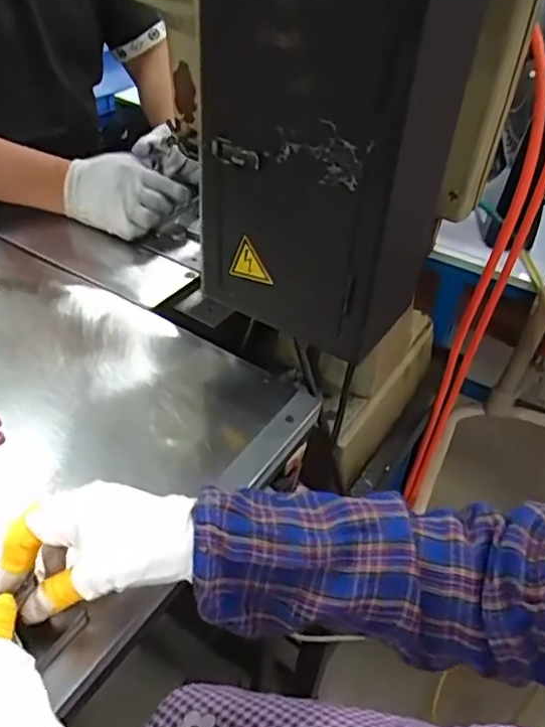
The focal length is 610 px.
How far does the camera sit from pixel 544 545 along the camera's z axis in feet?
1.232

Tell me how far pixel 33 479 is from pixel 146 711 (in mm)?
676

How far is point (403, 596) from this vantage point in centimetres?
37.6

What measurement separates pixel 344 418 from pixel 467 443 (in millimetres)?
994

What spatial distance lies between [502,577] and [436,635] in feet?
0.190

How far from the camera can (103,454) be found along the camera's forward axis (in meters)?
0.530

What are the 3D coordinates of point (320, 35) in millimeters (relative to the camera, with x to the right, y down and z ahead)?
(30, -208, 376)

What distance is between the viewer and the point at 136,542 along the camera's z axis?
376 millimetres

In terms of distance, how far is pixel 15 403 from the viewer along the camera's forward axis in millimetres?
566

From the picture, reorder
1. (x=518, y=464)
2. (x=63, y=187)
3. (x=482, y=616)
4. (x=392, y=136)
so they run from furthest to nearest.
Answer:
(x=518, y=464), (x=63, y=187), (x=392, y=136), (x=482, y=616)

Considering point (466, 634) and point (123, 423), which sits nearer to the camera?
point (466, 634)

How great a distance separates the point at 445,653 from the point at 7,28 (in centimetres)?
94.8

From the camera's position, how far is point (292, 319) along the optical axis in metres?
0.538

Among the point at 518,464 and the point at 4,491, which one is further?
the point at 518,464

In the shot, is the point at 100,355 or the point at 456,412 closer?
the point at 100,355

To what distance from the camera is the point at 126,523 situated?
38.6 cm

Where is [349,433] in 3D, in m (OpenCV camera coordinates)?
(0.087, 0.078, 0.692)

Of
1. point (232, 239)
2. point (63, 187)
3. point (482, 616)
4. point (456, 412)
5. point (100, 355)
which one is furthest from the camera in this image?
point (456, 412)

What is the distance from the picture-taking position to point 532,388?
986mm

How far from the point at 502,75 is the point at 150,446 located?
493 mm

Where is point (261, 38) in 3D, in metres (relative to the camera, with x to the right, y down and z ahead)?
(-0.007, -0.220, 0.401)

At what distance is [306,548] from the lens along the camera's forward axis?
0.377 metres

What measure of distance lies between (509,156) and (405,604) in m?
0.716
